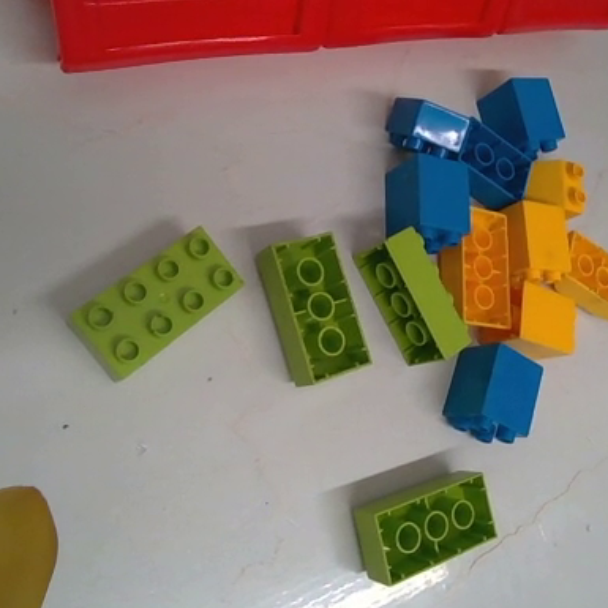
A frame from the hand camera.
which way in the cam pic up or down so the jaws face the lone green lego located at (425, 526)
=> Down
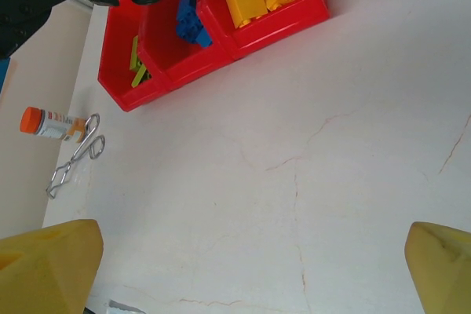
which way in the cam pic up or down so the jaws face the blue brick located at (189, 20)
=> Up
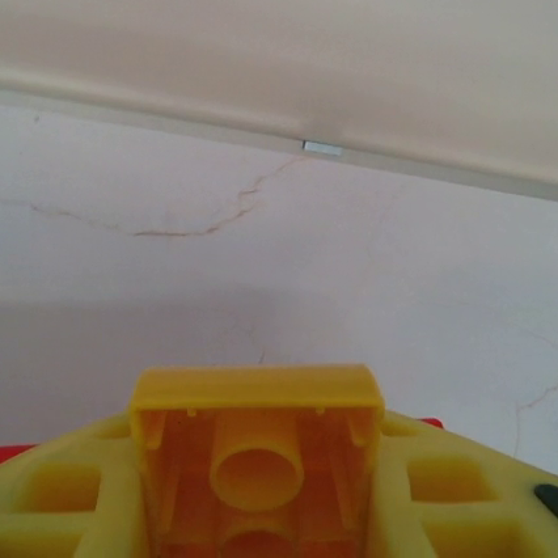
which way in the cam pic up or down so the jaws face the yellow brick located at (256, 432)
=> Up
